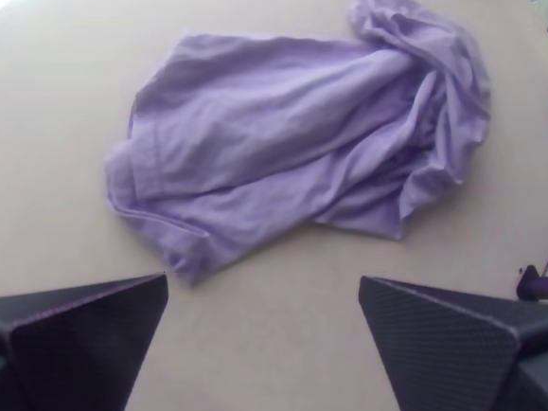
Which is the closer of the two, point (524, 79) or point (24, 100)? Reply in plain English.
Pretty sure it's point (24, 100).

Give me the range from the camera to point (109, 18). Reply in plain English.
Estimated at 0.286 m.

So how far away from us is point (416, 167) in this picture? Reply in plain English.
Close to 0.279 m.

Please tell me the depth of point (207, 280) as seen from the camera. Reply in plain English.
Close to 0.256 m.

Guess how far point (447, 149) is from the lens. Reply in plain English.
The camera is 0.267 m from point (447, 149).

